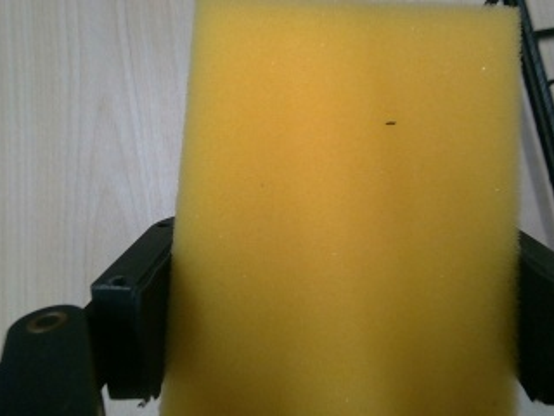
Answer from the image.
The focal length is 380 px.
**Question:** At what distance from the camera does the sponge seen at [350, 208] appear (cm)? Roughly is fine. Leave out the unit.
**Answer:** 7

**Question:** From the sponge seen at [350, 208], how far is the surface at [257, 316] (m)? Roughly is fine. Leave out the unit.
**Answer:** 0.03

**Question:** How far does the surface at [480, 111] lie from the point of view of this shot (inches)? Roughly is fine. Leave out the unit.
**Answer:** 3

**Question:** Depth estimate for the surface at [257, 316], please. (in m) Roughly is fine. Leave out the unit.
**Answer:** 0.07

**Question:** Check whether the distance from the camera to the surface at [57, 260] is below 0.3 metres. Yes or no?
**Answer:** Yes.

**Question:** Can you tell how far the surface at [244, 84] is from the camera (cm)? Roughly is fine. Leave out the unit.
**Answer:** 7

